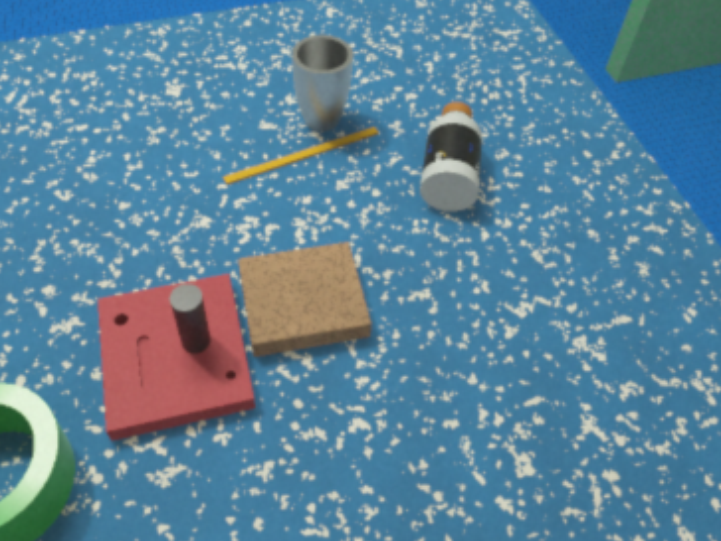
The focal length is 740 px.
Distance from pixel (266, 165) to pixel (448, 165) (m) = 0.18
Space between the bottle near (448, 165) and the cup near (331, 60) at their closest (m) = 0.09
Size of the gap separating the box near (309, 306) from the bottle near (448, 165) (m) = 0.09
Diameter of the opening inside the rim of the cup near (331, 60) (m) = 0.05
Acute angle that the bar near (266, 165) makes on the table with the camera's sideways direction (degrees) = 28
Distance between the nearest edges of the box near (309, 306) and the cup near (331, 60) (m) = 0.15
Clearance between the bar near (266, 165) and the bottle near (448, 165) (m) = 0.05
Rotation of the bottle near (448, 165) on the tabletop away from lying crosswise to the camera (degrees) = 81
